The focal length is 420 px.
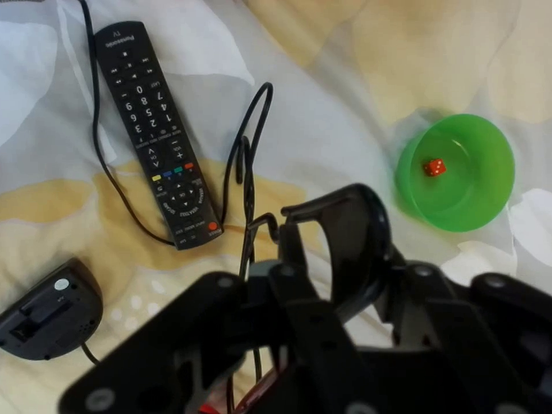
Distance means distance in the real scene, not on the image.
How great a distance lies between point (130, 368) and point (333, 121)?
371 millimetres

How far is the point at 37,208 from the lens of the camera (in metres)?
0.38

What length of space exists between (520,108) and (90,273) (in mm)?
485

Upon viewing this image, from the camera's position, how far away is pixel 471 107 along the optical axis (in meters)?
0.47

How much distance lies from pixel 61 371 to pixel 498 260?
0.49 meters

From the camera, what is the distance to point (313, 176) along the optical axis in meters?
0.43

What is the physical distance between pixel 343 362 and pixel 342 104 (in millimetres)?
373

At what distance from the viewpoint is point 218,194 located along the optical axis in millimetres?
413

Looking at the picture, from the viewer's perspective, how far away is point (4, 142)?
1.184 feet

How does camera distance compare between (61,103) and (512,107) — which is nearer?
(61,103)

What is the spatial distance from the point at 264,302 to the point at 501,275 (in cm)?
6.9

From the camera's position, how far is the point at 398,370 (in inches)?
3.57

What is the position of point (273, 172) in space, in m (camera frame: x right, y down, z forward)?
(-0.002, -0.035, 0.420)

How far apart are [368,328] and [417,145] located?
205mm

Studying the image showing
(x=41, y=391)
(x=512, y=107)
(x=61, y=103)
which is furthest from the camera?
(x=512, y=107)

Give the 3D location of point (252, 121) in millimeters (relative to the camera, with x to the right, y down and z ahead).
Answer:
(-24, -83, 408)

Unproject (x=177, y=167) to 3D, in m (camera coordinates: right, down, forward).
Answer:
(-0.092, -0.037, 0.390)

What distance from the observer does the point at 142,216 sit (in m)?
0.40

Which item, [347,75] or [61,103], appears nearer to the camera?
[61,103]

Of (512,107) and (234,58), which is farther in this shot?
(512,107)

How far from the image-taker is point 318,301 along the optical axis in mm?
104

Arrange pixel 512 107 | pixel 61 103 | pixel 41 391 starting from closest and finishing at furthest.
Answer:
pixel 61 103, pixel 41 391, pixel 512 107

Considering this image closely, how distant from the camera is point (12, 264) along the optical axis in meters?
0.38
